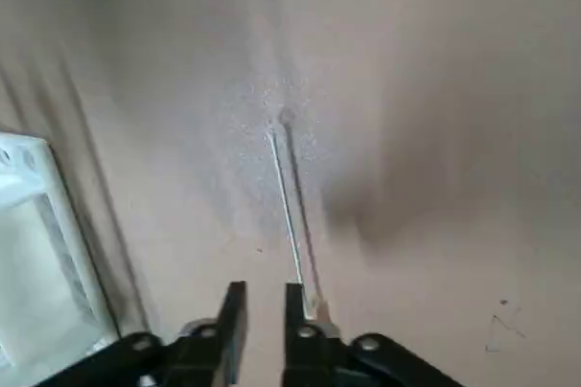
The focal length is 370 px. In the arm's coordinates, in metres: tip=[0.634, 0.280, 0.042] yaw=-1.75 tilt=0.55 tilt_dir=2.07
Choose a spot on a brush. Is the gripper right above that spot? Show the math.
Brush: at (289, 199)
Going straight down, the gripper lands at: (302, 250)
Error right in the picture ~ -0.007 m
Error up in the picture ~ 0.027 m
Picture right, in the arm's axes = (cos(yaw), sin(yaw)) = (cos(-1.75), sin(-1.75)) = (-0.178, -0.984)
Picture up, in the arm's axes = (-sin(yaw), cos(yaw)) = (0.984, -0.178)
Move = error right * picture right + error up * picture up = -0.007 * (-0.178, -0.984) + 0.027 * (0.984, -0.178) = (0.028, 0.002) m
Target = tip + move = (0.634, 0.280) + (0.028, 0.002) = (0.662, 0.282) m
Distance to move = sqrt(0.028**2 + 0.002**2) = 0.028 m
Lined up (within 0.02 m)? 0.028 >= 0.02, so no
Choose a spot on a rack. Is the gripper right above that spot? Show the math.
Rack: at (17, 247)
Going straight down, the gripper lands at: (302, 250)
Error right in the picture ~ -0.223 m
Error up in the picture ~ -0.055 m
Picture right, in the arm's axes = (cos(yaw), sin(yaw)) = (cos(-1.75), sin(-1.75)) = (-0.178, -0.984)
Picture up, in the arm's axes = (-sin(yaw), cos(yaw)) = (0.984, -0.178)
Move = error right * picture right + error up * picture up = -0.223 * (-0.178, -0.984) + (-0.055) * (0.984, -0.178) = (-0.014, 0.229) m
Target = tip + move = (0.634, 0.280) + (-0.014, 0.229) = (0.620, 0.509) m
Distance to move = sqrt((-0.014)**2 + 0.229**2) = 0.229 m
Lined up (within 0.02 m)? 0.229 >= 0.02, so no
